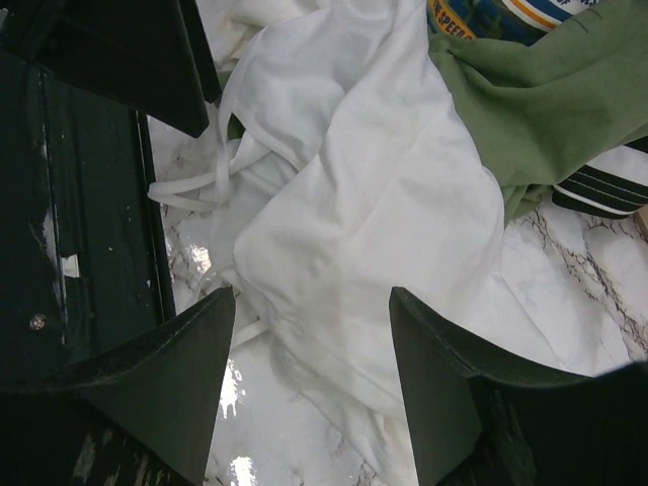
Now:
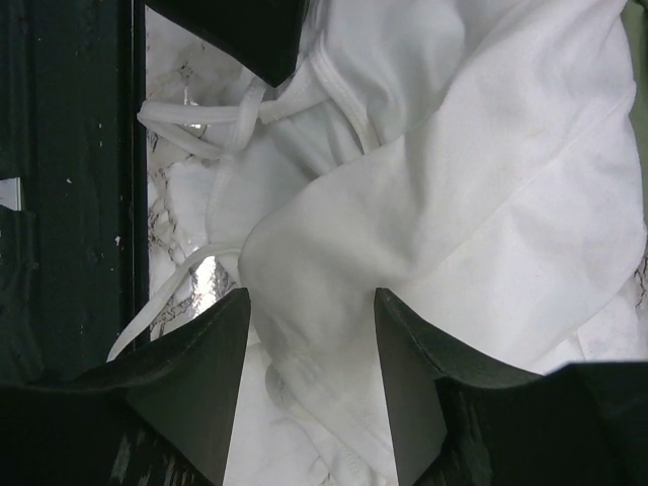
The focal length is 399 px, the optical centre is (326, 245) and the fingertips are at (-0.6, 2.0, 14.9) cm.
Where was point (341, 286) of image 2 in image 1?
[303, 254]
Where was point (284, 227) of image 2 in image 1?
[256, 225]
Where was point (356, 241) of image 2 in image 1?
[304, 222]
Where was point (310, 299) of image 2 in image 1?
[283, 267]
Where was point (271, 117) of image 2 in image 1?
[235, 170]
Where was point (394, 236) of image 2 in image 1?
[326, 212]
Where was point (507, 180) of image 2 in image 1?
[388, 163]
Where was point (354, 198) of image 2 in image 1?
[298, 198]
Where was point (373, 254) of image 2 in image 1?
[316, 227]
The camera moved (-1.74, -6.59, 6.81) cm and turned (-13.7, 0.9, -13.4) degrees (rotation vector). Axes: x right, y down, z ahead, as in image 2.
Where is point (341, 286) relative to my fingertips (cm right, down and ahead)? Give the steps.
Same point in image 1: (303, 254)
Lens distortion: small
With the camera's turn undone = (303, 254) rotated by (13.7, -0.9, 13.4) degrees = (306, 152)
Parallax in y = 152 - 286 = -134 px
Pixels from centre = 152 - 245 = -93 px
Depth = (focal length * move down - pixels from centre * move ahead) / parallax = (399 * (-6.59) - (-93) * 6.81) / (-134) = (-2629.41 - (-633.33)) / (-134) = -1996.08 / (-134) = 14.9 cm
Right of the camera = (x - centre x) * depth / focal length = (341 - 326) * 14.9 / 399 = 0.6 cm
Down from the camera = (y - centre y) * depth / focal length = (286 - 245) * 14.9 / 399 = 1.5 cm
Offset = (right, down, depth) - fingertips = (0.6, 1.5, 14.9) - (-0.6, 2.0, 14.9) = (1.2, -0.5, 0.0) cm
Between the fingers? yes
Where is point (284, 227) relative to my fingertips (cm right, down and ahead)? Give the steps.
Same point in image 1: (256, 225)
Lens distortion: small
With the camera's turn undone = (256, 225) rotated by (13.7, -0.9, 13.4) degrees = (265, 109)
Parallax in y = 109 - 227 = -118 px
Pixels from centre = 109 - 245 = -136 px
Depth = (focal length * move down - pixels from centre * move ahead) / parallax = (399 * (-6.59) - (-136) * 6.81) / (-118) = (-2629.41 - (-926.16)) / (-118) = -1703.25 / (-118) = 14.4 cm
Right of the camera = (x - centre x) * depth / focal length = (284 - 326) * 14.4 / 399 = -1.5 cm
Down from the camera = (y - centre y) * depth / focal length = (227 - 245) * 14.4 / 399 = -0.6 cm
Offset = (right, down, depth) - fingertips = (-1.5, -0.6, 14.4) - (-0.6, 2.0, 14.9) = (-0.9, -2.6, -0.5) cm
Between the fingers? no
